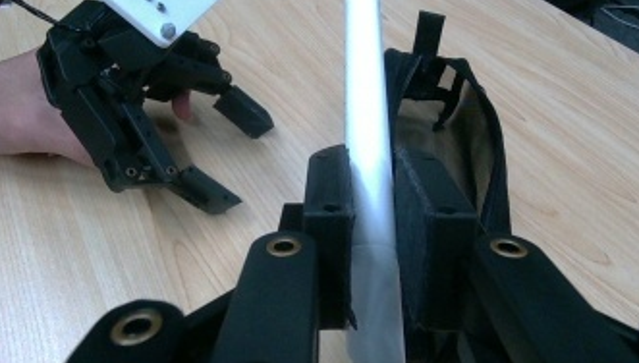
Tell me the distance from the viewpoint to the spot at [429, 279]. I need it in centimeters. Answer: 7.9 cm.
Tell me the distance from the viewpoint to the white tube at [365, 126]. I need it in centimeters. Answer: 12.6 cm.
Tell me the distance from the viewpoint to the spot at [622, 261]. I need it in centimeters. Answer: 26.6 cm.
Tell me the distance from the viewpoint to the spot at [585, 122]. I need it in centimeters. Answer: 34.7 cm.
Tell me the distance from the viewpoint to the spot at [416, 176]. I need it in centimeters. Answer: 8.9 cm.
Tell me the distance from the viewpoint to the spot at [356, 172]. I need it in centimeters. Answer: 11.5 cm.
